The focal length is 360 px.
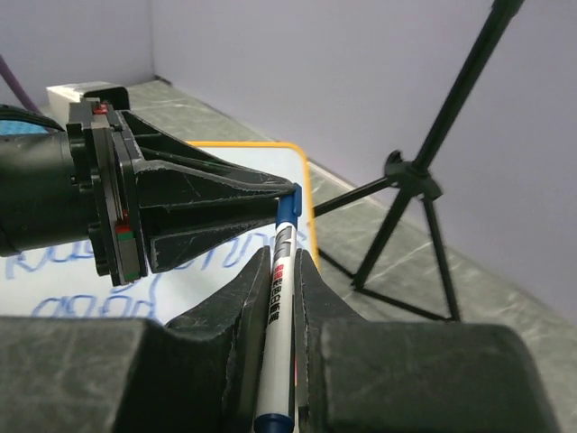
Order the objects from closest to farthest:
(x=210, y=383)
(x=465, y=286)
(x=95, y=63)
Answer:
(x=210, y=383)
(x=465, y=286)
(x=95, y=63)

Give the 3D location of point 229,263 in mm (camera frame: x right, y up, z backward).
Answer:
(-72, -53, -390)

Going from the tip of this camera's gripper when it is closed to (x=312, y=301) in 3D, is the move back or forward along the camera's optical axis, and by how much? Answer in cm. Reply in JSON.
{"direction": "back", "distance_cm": 5.7}

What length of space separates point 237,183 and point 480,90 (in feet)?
1.672

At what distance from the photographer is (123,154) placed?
0.494ft

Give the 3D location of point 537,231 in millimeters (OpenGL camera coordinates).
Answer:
(393, -26, -569)

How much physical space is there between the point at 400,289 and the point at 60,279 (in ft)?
1.499

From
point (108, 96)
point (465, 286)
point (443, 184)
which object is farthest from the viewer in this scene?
point (443, 184)

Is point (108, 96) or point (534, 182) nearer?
point (108, 96)

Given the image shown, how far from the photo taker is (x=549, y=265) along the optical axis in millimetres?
580

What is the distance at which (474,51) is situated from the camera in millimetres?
314

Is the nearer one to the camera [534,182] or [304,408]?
[304,408]

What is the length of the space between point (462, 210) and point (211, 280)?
1.556 feet

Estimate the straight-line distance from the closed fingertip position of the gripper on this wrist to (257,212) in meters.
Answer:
0.046

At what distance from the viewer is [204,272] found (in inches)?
14.99

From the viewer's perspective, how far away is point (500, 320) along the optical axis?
559 mm

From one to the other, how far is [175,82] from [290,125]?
1.212 feet

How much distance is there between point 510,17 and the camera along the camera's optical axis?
29.1 centimetres

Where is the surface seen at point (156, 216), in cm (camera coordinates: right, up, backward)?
(-6.5, -0.1, -16.5)

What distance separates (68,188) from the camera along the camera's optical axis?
158mm

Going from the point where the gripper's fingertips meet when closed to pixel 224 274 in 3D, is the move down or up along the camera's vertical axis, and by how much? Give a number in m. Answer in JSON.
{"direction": "down", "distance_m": 0.046}

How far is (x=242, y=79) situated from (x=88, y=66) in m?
0.351

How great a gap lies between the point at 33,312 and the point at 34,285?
0.082 feet

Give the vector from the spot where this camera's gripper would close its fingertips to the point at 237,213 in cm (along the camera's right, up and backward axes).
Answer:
(-2.4, 1.9, -3.4)

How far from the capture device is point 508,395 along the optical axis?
30 mm

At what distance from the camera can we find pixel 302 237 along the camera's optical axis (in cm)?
41.9

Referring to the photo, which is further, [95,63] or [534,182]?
[95,63]
